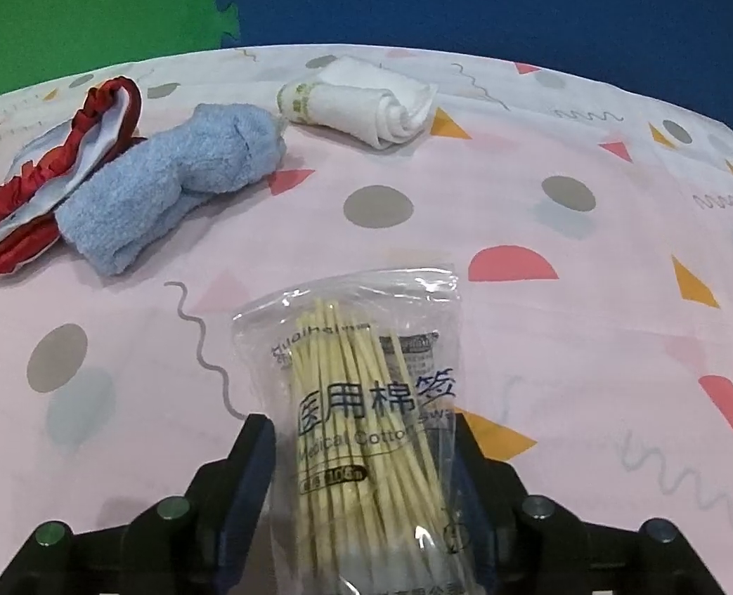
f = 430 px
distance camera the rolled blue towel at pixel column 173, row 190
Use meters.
It's about 0.17 meters away.
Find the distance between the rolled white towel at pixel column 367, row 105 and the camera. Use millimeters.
About 213 millimeters from the camera.
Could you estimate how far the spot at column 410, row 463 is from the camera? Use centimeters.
10 centimeters or so.
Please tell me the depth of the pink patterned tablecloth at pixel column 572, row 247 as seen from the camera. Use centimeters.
Close to 18 centimeters.
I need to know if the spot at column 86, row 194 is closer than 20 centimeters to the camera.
yes
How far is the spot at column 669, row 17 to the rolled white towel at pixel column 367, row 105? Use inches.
approx 13 inches
